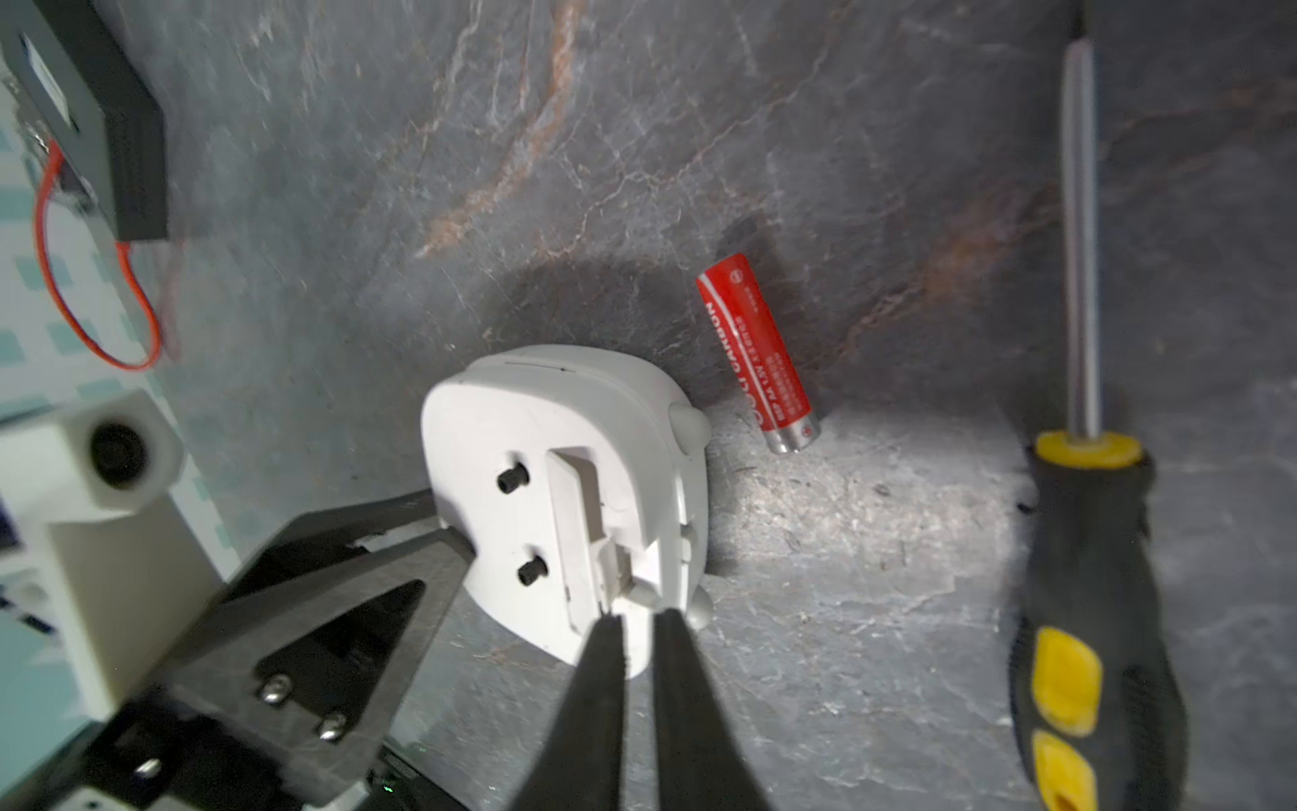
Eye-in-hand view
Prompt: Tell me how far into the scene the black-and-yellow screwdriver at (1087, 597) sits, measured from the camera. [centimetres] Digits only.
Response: 8.6

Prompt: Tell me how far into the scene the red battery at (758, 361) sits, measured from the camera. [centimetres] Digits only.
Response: 11.1

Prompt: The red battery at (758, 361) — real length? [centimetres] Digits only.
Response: 4.7

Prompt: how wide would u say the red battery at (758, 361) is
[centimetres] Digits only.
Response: 1.3

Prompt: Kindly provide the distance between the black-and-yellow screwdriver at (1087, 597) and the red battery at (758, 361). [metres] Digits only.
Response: 0.075

